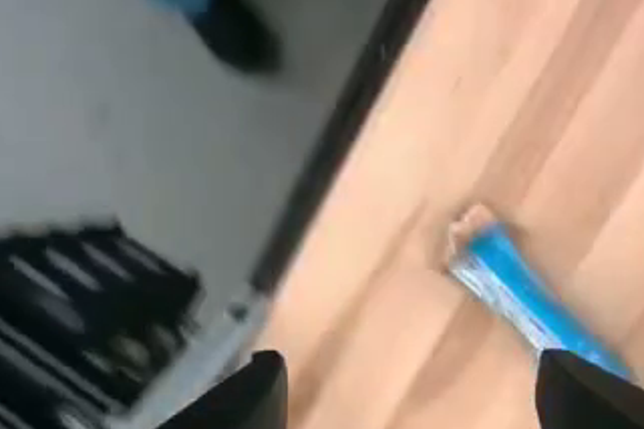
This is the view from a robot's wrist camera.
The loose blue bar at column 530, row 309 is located 247 millimetres from the end effector's fingertips.
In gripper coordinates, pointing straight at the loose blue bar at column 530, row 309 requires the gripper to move down.
